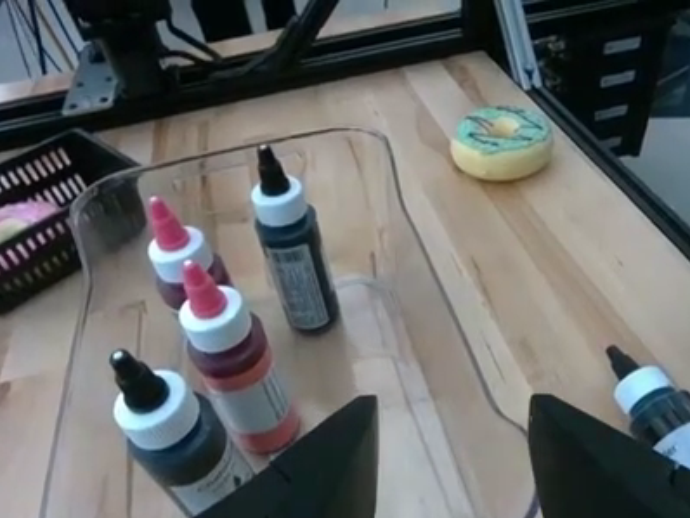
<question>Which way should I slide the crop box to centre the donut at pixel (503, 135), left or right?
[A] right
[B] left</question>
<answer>A</answer>
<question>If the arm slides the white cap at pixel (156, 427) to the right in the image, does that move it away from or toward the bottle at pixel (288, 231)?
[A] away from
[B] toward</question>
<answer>B</answer>
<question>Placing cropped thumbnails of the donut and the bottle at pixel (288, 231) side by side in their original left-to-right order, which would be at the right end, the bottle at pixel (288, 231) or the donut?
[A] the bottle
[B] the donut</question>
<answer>B</answer>
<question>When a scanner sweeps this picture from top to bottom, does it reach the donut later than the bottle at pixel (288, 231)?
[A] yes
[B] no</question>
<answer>B</answer>
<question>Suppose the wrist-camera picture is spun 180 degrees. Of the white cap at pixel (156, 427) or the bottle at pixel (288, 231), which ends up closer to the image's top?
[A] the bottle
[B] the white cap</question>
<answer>B</answer>
